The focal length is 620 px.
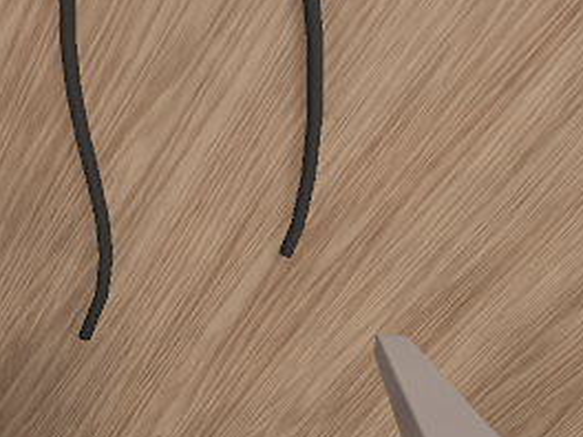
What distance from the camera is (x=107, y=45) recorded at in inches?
8.81

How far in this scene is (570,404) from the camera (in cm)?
32.4

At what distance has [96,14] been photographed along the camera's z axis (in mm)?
219

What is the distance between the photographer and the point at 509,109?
9.97 inches

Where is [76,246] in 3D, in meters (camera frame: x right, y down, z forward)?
(-0.092, 0.012, 0.257)

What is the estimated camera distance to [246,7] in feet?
0.738

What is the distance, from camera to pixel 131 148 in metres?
0.242

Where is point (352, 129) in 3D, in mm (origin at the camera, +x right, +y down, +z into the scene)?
(23, -35, 249)

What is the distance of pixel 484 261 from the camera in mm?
282

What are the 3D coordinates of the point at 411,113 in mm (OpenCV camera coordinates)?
(45, -40, 249)

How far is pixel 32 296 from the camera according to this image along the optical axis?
265mm

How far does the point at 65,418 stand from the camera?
0.973 ft
